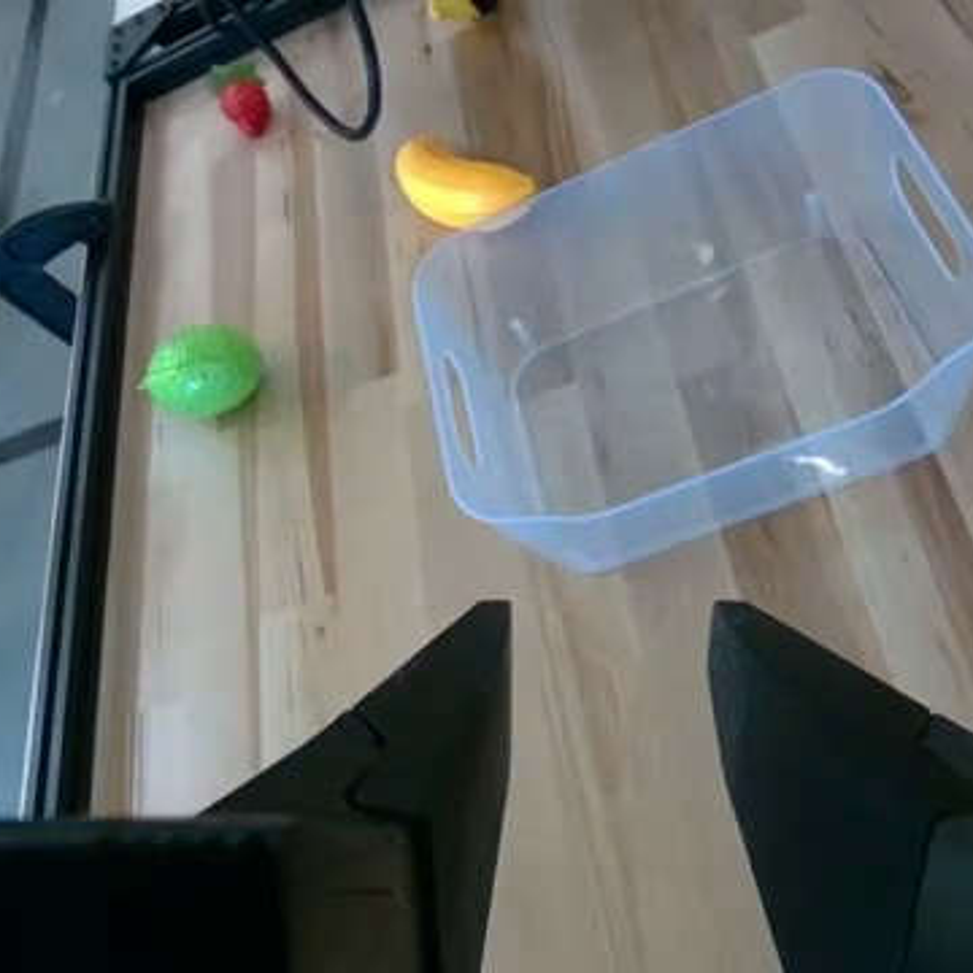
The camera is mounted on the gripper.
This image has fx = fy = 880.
Q1. If a person has spotted the banana located at 460,190, is looking leftward in the picture the right advice for finding the green fruit located at 206,363?
A1. yes

Q2. Cropping slivers off the image's upper edge, which object is lost sooner, the green fruit located at 206,363 or the banana located at 460,190?
A2. the banana

Q3. From the camera's angle, does the banana located at 460,190 head right if it's pushed away from the green fruit located at 206,363?
A3. yes

